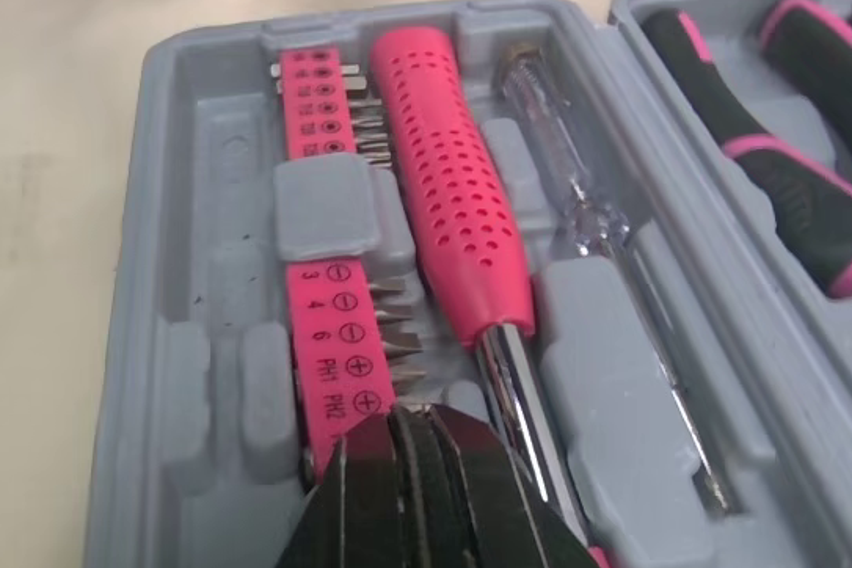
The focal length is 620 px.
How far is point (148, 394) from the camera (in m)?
0.109
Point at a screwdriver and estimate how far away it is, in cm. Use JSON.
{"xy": [473, 256], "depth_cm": 11.9}
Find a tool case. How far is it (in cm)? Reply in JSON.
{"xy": [196, 477], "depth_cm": 10.2}
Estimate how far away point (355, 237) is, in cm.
12.3
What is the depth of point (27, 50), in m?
0.189
